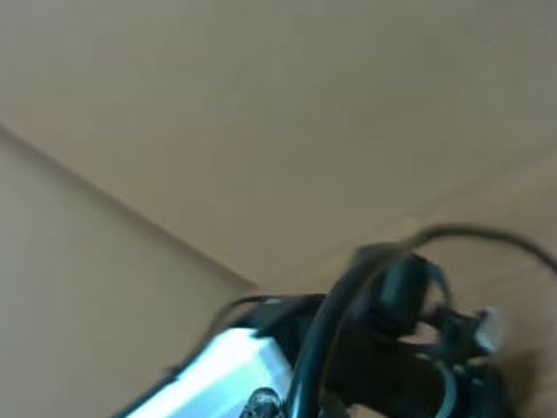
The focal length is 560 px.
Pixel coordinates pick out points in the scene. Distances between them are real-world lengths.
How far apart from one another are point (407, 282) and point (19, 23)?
0.639 meters

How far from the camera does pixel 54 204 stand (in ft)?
3.399

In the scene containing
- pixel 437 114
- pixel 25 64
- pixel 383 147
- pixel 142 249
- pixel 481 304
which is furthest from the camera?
pixel 142 249

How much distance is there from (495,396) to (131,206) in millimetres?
775

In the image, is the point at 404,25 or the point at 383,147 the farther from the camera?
the point at 383,147

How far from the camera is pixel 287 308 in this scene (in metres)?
0.396

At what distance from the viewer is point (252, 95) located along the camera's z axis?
744 millimetres

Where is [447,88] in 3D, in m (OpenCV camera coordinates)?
(0.197, -0.139, 0.642)

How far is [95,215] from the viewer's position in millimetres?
1069

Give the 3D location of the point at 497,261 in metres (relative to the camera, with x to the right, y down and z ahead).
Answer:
(0.259, 0.062, 0.645)

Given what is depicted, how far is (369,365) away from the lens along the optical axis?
412 mm

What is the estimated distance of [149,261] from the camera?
1.099 meters

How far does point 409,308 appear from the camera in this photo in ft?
1.459

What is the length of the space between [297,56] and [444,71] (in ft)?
0.565

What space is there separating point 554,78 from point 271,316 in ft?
1.375

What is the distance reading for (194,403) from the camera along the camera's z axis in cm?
34.9

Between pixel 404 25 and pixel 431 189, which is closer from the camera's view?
pixel 404 25

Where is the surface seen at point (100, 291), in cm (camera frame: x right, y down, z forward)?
(-32.0, 14.9, 103.0)

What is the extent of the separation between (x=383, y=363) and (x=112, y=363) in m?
0.708

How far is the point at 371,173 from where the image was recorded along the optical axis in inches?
31.20

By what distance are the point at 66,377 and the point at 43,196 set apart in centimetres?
32.2

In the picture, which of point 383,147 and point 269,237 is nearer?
point 383,147

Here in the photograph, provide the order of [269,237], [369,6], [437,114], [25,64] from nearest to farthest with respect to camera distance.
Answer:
[369,6] → [437,114] → [25,64] → [269,237]
